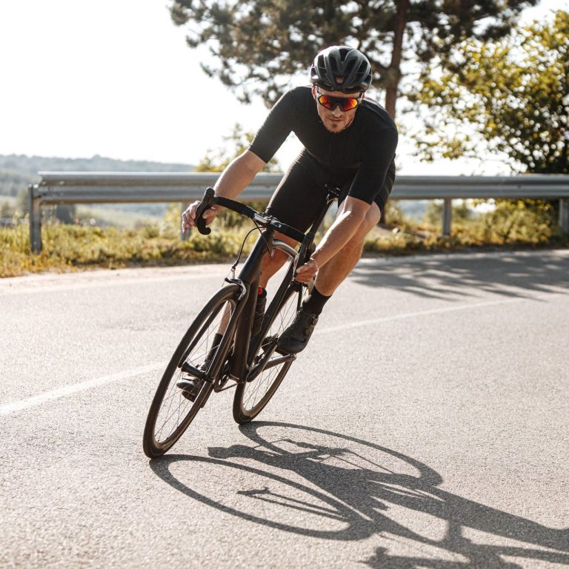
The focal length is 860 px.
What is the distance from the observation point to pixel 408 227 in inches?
675

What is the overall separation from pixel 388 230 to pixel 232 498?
12975 mm

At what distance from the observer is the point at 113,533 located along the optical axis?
10.6ft

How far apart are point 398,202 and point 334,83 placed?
1423cm

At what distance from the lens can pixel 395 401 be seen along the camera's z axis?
541 centimetres

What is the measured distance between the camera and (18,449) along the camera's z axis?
162 inches

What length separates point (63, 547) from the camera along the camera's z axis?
10.2ft

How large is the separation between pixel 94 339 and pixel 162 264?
4167 mm

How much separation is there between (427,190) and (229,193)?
1013 cm

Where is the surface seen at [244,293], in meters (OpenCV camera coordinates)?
(-0.20, 0.05, 4.26)

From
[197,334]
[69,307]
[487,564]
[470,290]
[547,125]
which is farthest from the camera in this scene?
[547,125]

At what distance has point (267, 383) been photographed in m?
5.12

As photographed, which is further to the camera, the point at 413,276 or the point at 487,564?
the point at 413,276

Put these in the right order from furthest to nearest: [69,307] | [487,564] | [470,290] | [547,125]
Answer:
[547,125] > [470,290] > [69,307] > [487,564]

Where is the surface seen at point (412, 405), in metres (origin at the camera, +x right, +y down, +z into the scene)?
(0.79, 0.75, 5.36)

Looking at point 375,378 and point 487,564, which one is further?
point 375,378

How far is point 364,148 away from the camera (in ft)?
14.9

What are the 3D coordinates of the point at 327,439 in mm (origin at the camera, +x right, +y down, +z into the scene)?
(233, 833, 4629)

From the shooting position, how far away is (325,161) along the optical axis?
473cm

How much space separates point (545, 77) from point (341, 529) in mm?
16744

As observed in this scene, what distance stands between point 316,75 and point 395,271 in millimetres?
6888

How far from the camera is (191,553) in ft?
10.3

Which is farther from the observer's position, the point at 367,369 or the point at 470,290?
the point at 470,290
